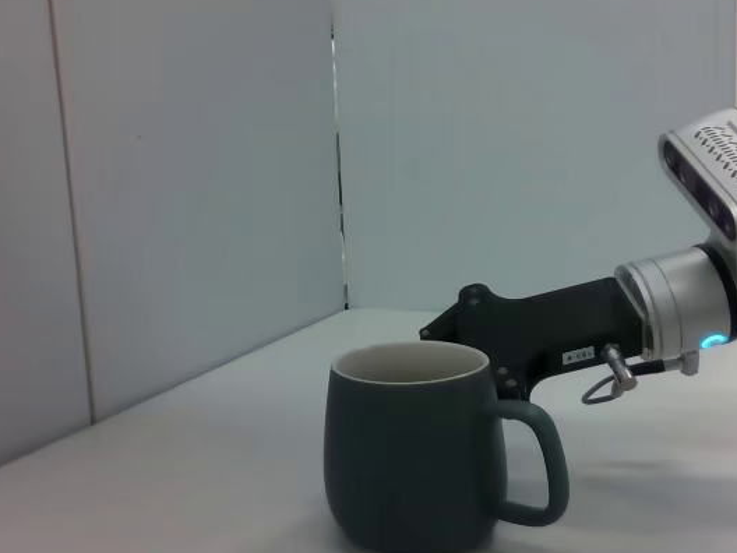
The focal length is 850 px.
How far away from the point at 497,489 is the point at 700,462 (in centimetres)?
15.4

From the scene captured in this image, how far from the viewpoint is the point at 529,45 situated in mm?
818

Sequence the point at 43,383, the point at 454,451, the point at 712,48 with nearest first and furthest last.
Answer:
the point at 454,451 < the point at 43,383 < the point at 712,48

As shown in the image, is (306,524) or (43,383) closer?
(306,524)

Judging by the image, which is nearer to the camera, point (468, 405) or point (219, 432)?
point (468, 405)

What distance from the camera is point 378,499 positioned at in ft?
1.284

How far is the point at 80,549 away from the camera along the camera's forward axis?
427 millimetres

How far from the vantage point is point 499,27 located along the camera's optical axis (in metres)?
0.827

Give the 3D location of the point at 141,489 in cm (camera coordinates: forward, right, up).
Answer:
(49.4, -13.2, -12.4)

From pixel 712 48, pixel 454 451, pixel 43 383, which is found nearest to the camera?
pixel 454 451

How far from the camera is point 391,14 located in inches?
34.28

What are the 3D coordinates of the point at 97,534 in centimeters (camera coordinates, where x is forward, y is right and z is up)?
(44.3, -14.1, -13.4)

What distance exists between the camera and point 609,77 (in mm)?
794

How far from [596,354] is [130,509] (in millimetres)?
264

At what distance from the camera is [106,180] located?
0.604m

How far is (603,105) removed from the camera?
800 millimetres

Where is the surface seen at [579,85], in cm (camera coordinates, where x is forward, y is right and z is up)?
(80.6, 19.7, 17.9)

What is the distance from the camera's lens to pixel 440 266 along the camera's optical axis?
896 millimetres

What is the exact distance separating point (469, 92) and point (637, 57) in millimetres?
158

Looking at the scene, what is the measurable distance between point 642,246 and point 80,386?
1.693 feet

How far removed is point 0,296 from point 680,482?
412 mm

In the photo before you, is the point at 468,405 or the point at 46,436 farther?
the point at 46,436

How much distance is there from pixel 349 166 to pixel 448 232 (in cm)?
13.2
